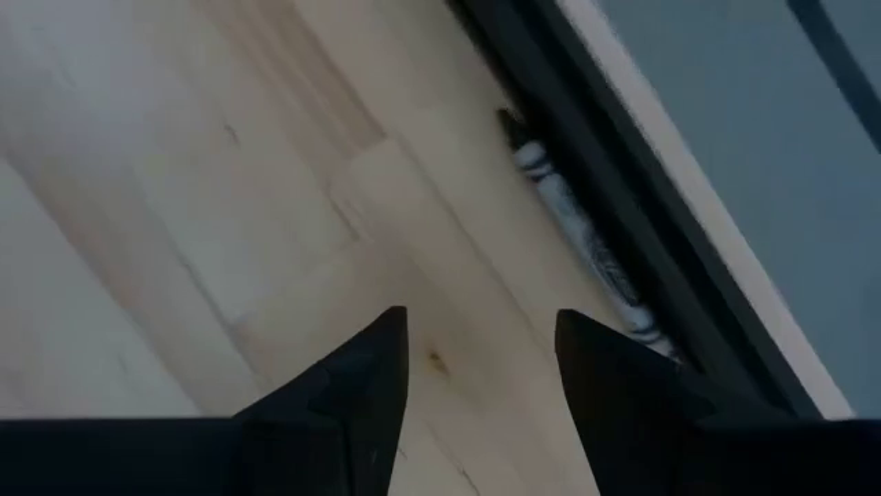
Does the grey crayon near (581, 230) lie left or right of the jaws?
right
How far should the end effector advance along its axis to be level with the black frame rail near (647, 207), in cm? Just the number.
2.5
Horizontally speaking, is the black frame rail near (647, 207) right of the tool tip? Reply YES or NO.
YES
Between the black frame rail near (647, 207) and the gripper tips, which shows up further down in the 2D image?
the gripper tips
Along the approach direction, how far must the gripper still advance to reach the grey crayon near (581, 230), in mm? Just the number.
33
